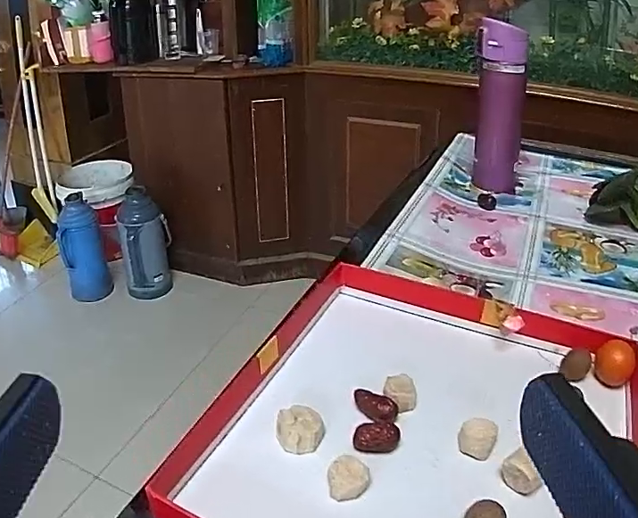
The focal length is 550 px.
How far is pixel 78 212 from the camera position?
162.6 cm

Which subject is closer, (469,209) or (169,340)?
(469,209)

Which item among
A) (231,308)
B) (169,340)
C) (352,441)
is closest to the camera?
(352,441)

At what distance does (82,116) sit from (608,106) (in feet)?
6.175

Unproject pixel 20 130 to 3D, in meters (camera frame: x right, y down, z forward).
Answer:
(-1.212, -0.511, 1.950)

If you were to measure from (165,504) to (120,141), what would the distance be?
7.112 feet

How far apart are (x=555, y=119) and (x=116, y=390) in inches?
55.39

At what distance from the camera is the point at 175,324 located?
1.681m

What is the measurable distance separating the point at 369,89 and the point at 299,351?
1.271 metres

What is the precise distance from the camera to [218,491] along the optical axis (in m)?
0.291

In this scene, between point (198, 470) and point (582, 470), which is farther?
point (198, 470)

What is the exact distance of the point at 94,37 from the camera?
164.5 cm

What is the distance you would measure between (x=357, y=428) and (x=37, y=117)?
2.037 metres

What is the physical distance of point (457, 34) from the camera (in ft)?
4.685

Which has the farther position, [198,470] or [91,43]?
[91,43]

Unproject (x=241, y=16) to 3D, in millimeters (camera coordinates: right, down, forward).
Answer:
(-237, -755, 1582)

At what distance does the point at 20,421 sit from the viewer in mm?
87

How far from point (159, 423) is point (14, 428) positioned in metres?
1.333

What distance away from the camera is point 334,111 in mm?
1614

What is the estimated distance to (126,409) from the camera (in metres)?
1.345

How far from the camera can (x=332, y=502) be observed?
28.8 cm

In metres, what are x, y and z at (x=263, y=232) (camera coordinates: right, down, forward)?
(-0.183, -0.089, 1.815)

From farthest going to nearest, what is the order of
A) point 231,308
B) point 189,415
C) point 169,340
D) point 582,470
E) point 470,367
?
point 231,308, point 169,340, point 189,415, point 470,367, point 582,470
